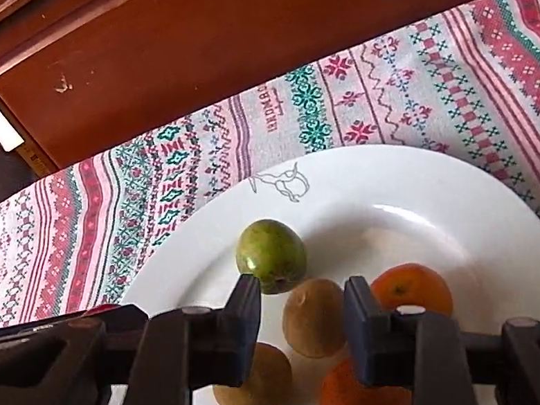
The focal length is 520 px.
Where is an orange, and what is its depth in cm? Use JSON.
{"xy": [412, 290], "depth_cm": 16.9}
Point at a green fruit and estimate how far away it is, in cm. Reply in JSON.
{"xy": [271, 255], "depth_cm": 20.6}
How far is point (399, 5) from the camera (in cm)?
30.8
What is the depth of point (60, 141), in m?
0.374
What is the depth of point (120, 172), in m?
0.340
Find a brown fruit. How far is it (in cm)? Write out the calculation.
Pixel: (315, 321)
Edges: (310, 278), (315, 359)
Size in pixels = √((315 − 310)² + (359 − 278)²) = 81 px
Real size ≈ 3.0 cm
Depth = focal length × real size / size in pixels = 520 × 3.0 / 81 = 19.3 cm
